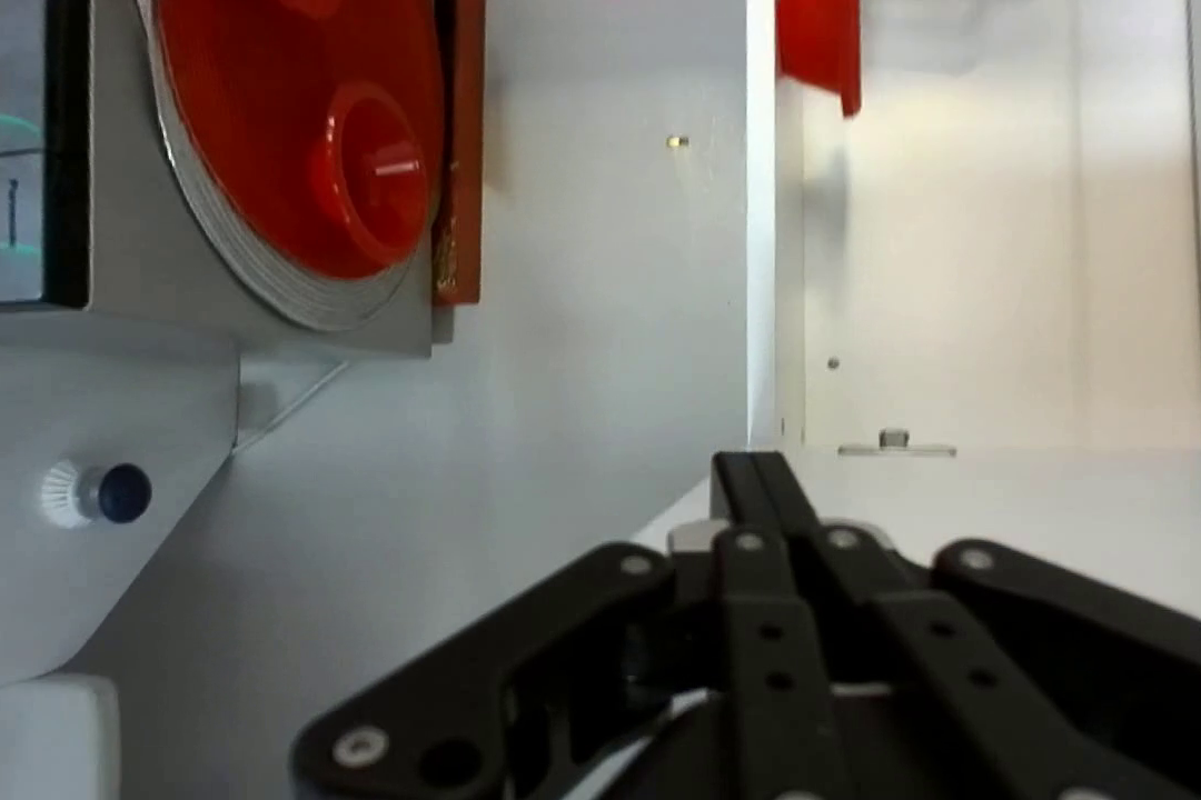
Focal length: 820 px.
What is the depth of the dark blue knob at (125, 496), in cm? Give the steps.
Real size ~ 5.9 cm
Edges: (125, 463), (125, 523)
Size in pixels = 523 - 463 = 60 px
Distance from the camera = focal length * real size / size in pixels = 820 * 5.9 / 60 = 80.6 cm
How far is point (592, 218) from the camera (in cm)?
93.6
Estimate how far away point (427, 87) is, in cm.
86.2
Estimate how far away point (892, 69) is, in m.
0.821
